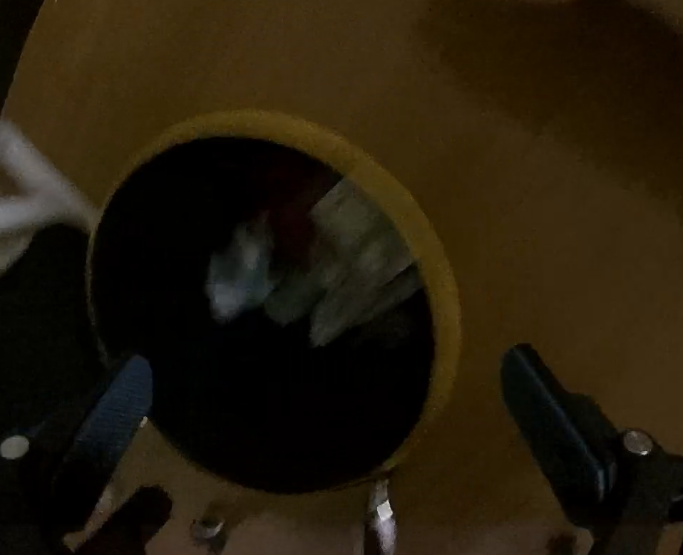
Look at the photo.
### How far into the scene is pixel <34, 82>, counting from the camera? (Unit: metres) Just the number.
0.611

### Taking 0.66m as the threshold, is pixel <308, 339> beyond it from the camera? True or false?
False

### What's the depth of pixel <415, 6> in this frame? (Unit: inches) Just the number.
17.4

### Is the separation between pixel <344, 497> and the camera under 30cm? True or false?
False

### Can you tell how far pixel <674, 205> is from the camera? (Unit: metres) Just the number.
0.406

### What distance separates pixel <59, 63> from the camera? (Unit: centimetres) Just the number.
58.8

